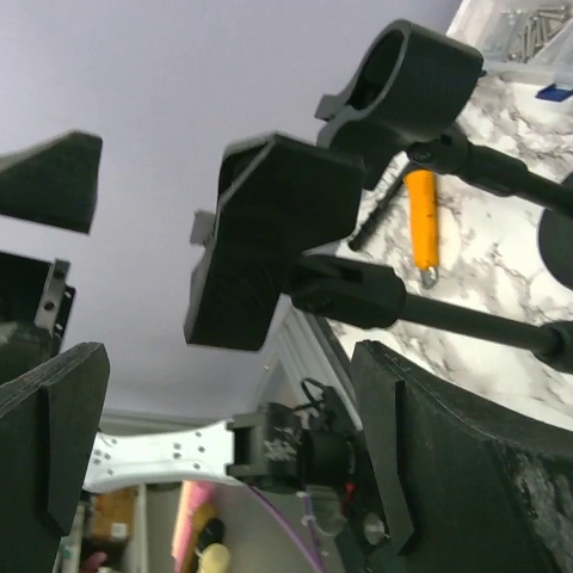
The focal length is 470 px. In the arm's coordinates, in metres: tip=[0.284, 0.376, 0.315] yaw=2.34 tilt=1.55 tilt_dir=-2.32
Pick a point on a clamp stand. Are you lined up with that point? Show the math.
Clamp stand: pixel (380, 118)
Going straight down, the gripper lands: right of the image
Gap right in the image ≈ 0.031 m (as if seen from straight overhead; perspective puts the point's pixel left of the landing spot)
Gap up in the image ≈ 0.124 m
Image right, in the arm's axes = (cos(yaw), sin(yaw)) = (cos(2.34), sin(2.34)) = (-0.696, 0.718)
Image up, in the arm's axes = (-sin(yaw), cos(yaw)) = (-0.718, -0.696)
Move = gap right × image right + gap up × image up = 0.031 × (-0.696, 0.718) + 0.124 × (-0.718, -0.696) = (-0.111, -0.064) m
Target = tip + move = (0.284, 0.376) + (-0.111, -0.064) = (0.173, 0.312) m
Distance to move = √((-0.111)² + (-0.064)²) = 0.128 m
Lined up (within 0.02 m)? 0.128 ≥ 0.02, so no
